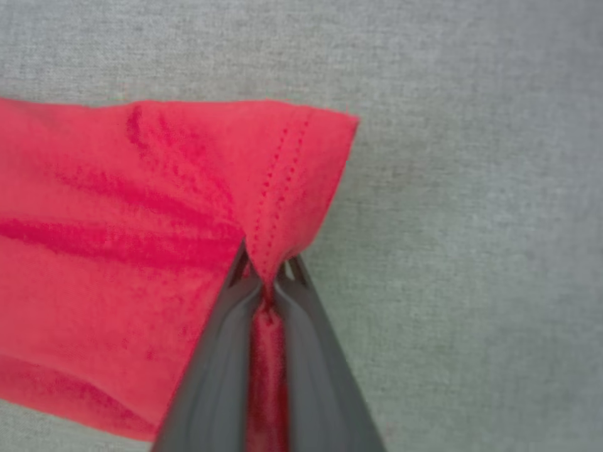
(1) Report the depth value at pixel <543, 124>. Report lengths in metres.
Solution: 0.126
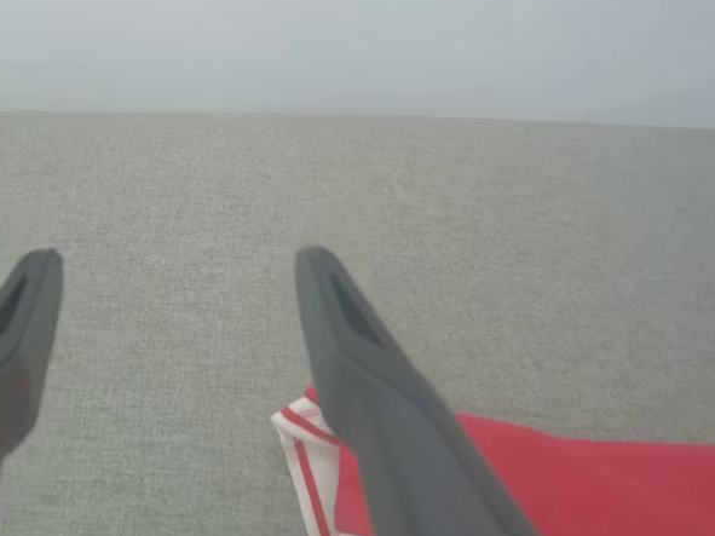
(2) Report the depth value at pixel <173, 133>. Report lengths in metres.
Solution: 0.432
